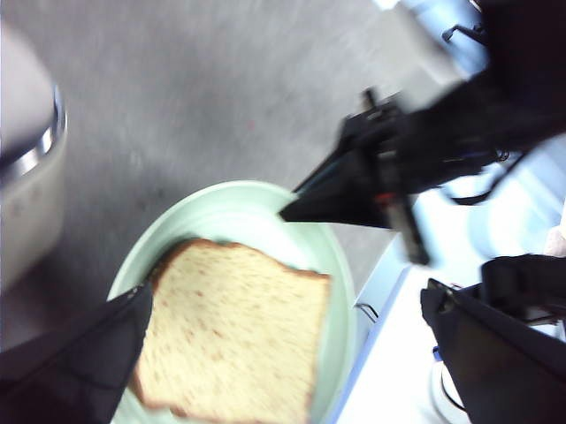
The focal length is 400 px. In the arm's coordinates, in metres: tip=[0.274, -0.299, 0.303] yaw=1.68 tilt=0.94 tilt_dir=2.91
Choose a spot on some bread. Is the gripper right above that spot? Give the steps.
Bread: at (234, 336)
Where the gripper would land: (194, 358)
Offset right in the picture ~ 0.024 m
Offset up in the picture ~ 0.015 m
Picture right, in the arm's axes = (cos(yaw), sin(yaw)) = (cos(1.68), sin(1.68)) = (-0.109, 0.994)
Picture up, in the arm's axes = (-sin(yaw), cos(yaw)) = (-0.994, -0.109)
Move = offset right * picture right + offset up * picture up = 0.024 * (-0.109, 0.994) + 0.015 * (-0.994, -0.109) = (-0.018, 0.022) m
Goal = tip + move = (0.274, -0.299) + (-0.018, 0.022) = (0.256, -0.277) m
Distance to move = sqrt((-0.018)**2 + 0.022**2) = 0.028 m
Lined up (within 0.02 m)? 0.028 >= 0.02, so no
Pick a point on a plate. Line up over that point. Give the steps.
Plate: at (222, 199)
Where the gripper would land: (194, 358)
Offset right in the picture ~ 0.003 m
Offset up in the picture ~ 0.100 m
Picture right, in the arm's axes = (cos(yaw), sin(yaw)) = (cos(1.68), sin(1.68)) = (-0.109, 0.994)
Picture up, in the arm's axes = (-sin(yaw), cos(yaw)) = (-0.994, -0.109)
Move = offset right * picture right + offset up * picture up = 0.003 * (-0.109, 0.994) + 0.100 * (-0.994, -0.109) = (-0.100, -0.008) m
Goal = tip + move = (0.274, -0.299) + (-0.100, -0.008) = (0.174, -0.307) m
Distance to move = sqrt((-0.100)**2 + (-0.008)**2) = 0.100 m
Already lined up (within 0.02 m)? 0.100 >= 0.02, so no
